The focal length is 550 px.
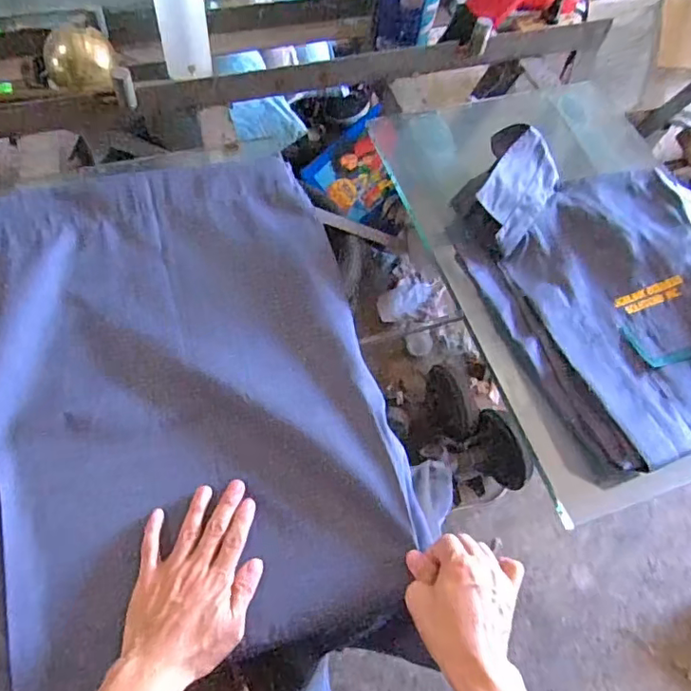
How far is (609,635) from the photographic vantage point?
1.394 meters

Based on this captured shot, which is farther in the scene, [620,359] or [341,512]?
[620,359]

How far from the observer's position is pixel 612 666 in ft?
4.484

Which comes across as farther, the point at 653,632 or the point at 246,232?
the point at 653,632

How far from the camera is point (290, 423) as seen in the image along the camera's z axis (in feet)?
1.911

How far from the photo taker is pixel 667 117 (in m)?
1.812

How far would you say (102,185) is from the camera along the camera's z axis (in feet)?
2.336

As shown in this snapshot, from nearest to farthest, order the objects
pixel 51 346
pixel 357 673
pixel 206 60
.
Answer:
1. pixel 51 346
2. pixel 206 60
3. pixel 357 673

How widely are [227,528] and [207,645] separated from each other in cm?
10.0

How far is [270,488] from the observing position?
0.563 m

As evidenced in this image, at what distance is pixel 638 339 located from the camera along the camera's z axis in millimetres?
675

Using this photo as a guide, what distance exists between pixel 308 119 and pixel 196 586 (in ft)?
4.072

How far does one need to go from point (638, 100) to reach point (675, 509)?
1.268 meters

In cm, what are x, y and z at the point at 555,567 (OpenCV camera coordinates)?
(52.6, 55.4, 140.8)

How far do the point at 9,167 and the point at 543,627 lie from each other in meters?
1.437

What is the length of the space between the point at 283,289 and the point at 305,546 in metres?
0.290

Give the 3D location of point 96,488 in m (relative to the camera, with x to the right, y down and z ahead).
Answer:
(-0.251, 0.143, 0.556)

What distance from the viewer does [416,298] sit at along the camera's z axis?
1765 millimetres

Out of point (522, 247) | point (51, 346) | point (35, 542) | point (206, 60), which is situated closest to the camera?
point (35, 542)

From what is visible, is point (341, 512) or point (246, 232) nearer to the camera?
point (341, 512)

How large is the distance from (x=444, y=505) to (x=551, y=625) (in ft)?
2.781

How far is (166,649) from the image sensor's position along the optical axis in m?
0.453

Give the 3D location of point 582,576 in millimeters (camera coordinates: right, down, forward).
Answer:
(597, 583, 1422)
